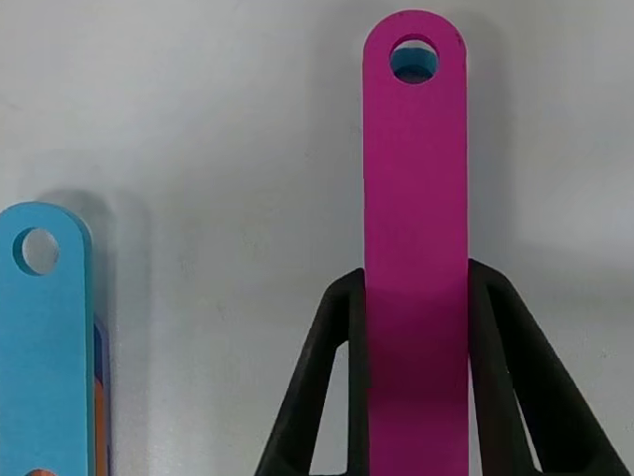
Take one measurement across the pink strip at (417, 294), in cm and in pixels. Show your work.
Actual span ≈ 1.9 cm
Endpoints: (365, 295), (467, 294)
Apparent span = √((467 − 365)² + (295 − 294)²) = 102 px
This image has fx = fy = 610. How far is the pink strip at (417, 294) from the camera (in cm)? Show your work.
Distance from the camera = focal length × actual span ÷ apparent span = 610 × 1.9 ÷ 102 = 11.4 cm
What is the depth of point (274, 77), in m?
0.129
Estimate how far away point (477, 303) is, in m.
0.110
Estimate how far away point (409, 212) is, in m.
0.114
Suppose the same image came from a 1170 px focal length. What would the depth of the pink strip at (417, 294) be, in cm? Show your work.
Distance from the camera = focal length × actual span ÷ apparent span = 1170 × 1.9 ÷ 102 = 21.8 cm
